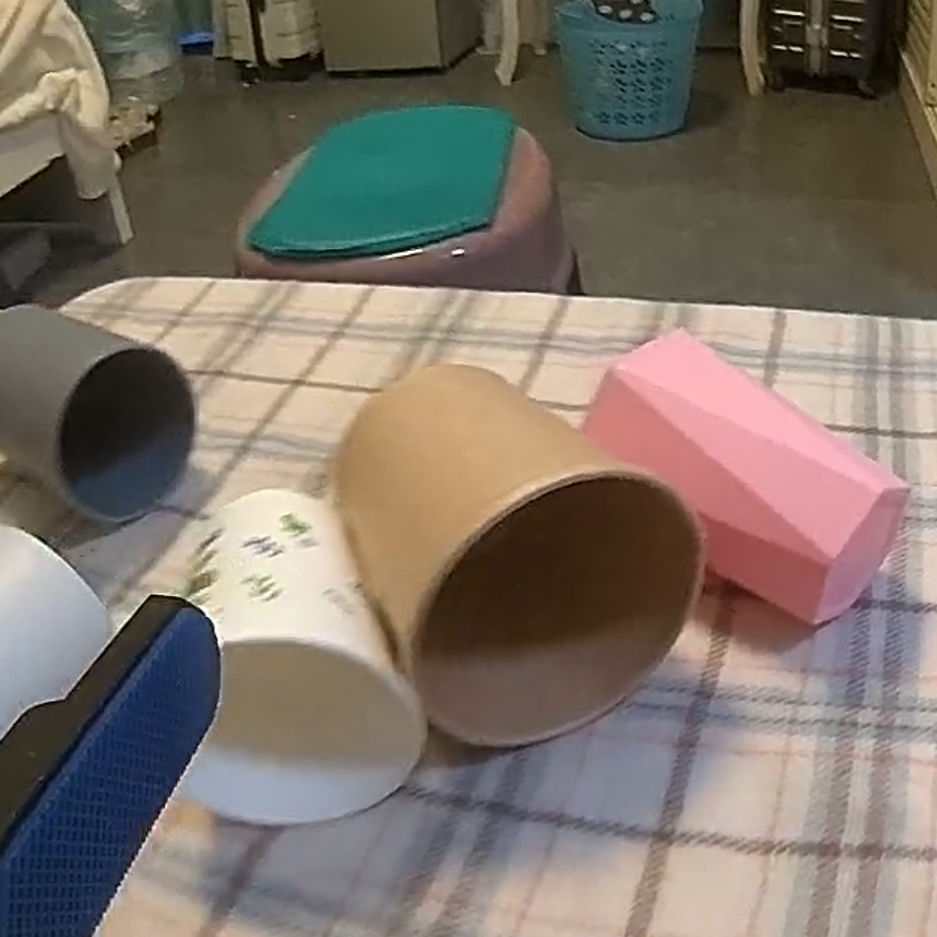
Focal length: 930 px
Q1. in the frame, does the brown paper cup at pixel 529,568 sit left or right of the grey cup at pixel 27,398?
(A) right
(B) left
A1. A

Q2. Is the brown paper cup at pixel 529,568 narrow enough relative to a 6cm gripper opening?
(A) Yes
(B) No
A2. B

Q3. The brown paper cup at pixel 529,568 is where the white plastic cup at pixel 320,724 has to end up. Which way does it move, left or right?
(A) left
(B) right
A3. B

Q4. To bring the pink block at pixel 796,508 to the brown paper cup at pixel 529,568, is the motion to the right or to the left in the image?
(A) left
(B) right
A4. A

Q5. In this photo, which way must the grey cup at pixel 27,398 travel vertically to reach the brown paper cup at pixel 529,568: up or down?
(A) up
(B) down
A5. B

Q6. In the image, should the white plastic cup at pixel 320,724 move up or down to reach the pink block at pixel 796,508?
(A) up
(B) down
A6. A

